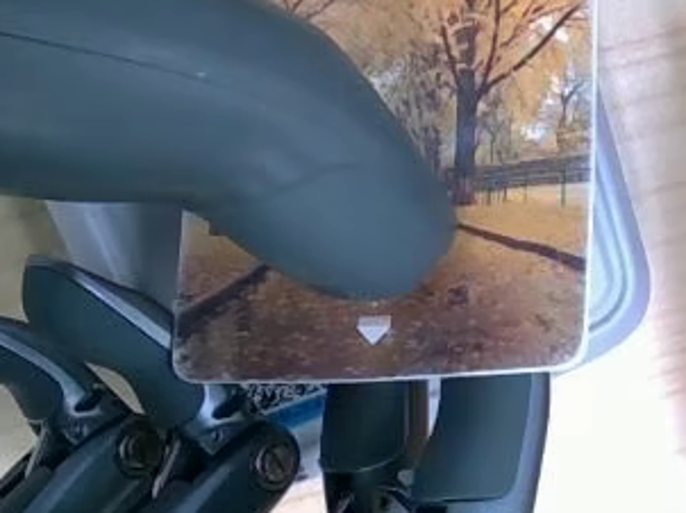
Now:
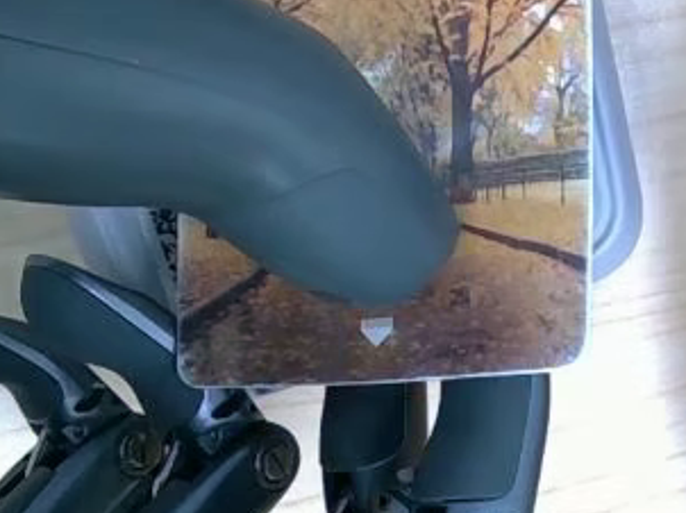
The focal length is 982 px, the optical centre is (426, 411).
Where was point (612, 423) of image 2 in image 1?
[633, 483]
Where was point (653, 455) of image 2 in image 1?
[675, 511]
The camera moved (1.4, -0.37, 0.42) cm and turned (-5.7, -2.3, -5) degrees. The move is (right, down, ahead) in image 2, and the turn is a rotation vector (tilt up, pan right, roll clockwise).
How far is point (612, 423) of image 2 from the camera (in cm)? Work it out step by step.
In image 1: (633, 483)
Lens distortion: small
With the camera's turn undone = (633, 483) rotated by (5.7, 2.3, 5) degrees = (671, 405)
Parallax in x = 671 − 612 = 59 px
Pixels from centre = 671 − 426 = 245 px
Depth = (focal length × move right − pixels from centre × move ahead) ÷ parallax = (982 × 1.4 − 245 × 0.42) ÷ 59 = (1374.8 − 102.9) ÷ 59 = 1271.9 ÷ 59 = 21.6 cm
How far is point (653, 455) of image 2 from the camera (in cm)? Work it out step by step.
In image 1: (675, 511)
Lens distortion: small
With the camera's turn undone = (675, 511) rotated by (5.7, 2.3, 5) degrees = (710, 437)
Parallax in x = 710 − 653 = 57 px
Pixels from centre = 710 − 426 = 284 px
Depth = (focal length × move right − pixels from centre × move ahead) ÷ parallax = (982 × 1.4 − 284 × 0.42) ÷ 57 = (1374.8 − 119.28) ÷ 57 = 1255.52 ÷ 57 = 22.0 cm
